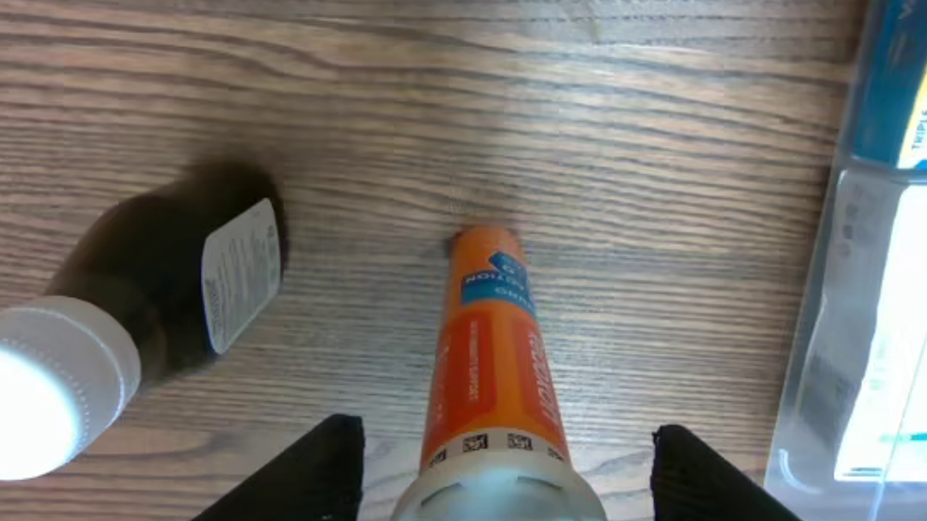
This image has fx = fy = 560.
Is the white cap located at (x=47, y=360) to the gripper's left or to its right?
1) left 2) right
1) left

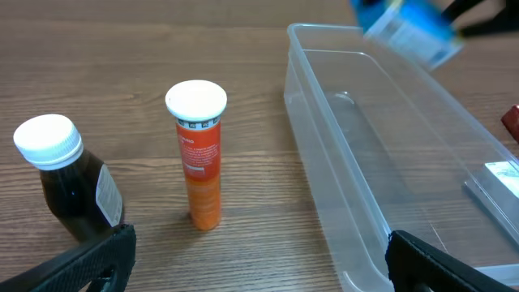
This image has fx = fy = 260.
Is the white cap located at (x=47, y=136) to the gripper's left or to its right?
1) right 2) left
2) left

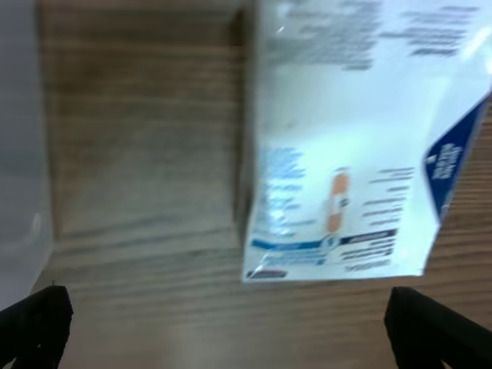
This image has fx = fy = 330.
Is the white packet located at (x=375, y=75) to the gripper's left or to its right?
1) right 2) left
1) right

